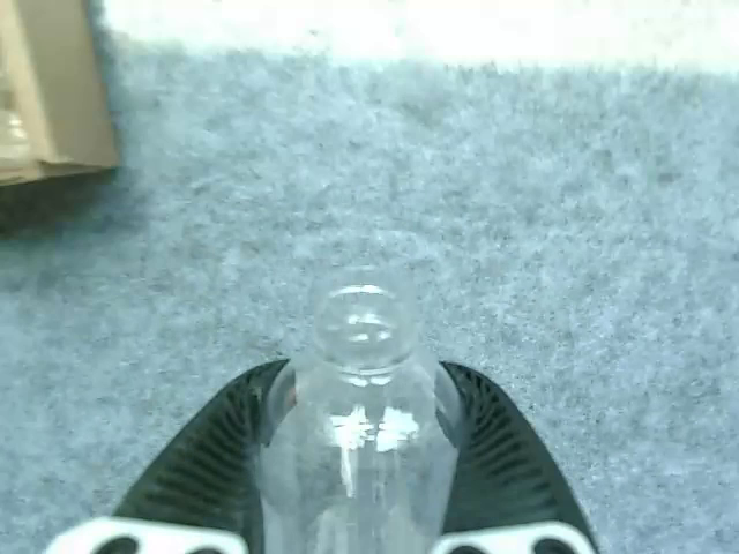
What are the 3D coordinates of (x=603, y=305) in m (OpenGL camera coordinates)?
(0.075, -0.009, -0.177)

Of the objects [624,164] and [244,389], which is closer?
[244,389]

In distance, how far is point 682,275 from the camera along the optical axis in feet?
0.58

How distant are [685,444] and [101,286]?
0.689ft

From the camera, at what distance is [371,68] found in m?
0.16

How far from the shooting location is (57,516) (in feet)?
0.60

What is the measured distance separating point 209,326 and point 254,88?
0.250ft

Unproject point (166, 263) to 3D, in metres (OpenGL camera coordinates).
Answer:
(-0.068, 0.004, -0.165)

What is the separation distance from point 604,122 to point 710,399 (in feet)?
0.35

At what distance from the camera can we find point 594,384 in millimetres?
184

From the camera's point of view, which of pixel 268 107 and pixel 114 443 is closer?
pixel 268 107

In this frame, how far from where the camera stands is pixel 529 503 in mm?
81

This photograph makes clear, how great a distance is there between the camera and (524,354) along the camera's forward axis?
0.589 feet

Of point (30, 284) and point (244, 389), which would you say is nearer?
point (244, 389)

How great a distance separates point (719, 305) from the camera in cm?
18.0

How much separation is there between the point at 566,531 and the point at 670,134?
0.455 feet

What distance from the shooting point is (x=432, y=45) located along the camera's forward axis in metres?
0.15
